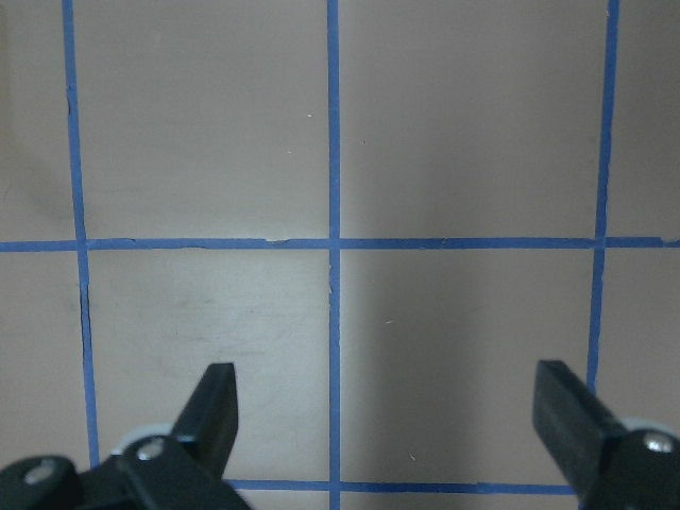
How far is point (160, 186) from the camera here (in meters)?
0.46

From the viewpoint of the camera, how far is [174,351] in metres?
0.48

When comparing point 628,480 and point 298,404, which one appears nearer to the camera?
point 628,480

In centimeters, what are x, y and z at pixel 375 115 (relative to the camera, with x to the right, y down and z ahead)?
(2.4, -12.4, 44.6)

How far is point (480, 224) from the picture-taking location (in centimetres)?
45.3

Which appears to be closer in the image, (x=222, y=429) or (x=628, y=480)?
(x=628, y=480)

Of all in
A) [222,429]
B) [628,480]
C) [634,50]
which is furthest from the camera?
[634,50]

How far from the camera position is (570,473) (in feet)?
0.40

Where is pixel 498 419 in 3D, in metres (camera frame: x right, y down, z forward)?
(0.143, 0.158, 0.473)

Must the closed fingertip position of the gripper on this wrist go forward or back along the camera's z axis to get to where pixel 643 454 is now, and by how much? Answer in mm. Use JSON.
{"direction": "back", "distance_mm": 63}

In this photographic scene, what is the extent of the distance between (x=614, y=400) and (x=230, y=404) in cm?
44.5

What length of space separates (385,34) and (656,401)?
0.42 meters

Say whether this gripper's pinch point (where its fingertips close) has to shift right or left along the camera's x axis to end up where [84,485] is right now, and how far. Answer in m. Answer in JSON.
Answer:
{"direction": "left", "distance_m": 0.063}

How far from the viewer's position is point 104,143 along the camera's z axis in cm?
46.0

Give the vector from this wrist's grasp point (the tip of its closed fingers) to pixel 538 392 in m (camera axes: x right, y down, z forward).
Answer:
(0.043, 0.001, -0.017)

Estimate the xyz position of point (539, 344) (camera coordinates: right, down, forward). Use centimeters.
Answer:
(17.7, 8.5, 46.3)

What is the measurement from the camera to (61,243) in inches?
18.61

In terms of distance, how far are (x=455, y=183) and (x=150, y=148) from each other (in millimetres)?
282

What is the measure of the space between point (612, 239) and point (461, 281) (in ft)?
0.46

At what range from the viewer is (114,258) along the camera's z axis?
0.47m

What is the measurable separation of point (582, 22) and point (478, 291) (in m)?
0.25

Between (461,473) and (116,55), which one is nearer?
(116,55)

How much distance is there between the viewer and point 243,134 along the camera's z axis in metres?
0.45

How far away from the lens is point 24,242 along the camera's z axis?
0.47 meters

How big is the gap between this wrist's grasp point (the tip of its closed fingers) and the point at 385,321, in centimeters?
31.0

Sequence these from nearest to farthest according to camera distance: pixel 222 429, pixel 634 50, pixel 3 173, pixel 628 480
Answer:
1. pixel 628 480
2. pixel 222 429
3. pixel 634 50
4. pixel 3 173

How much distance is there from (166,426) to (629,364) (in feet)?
1.46
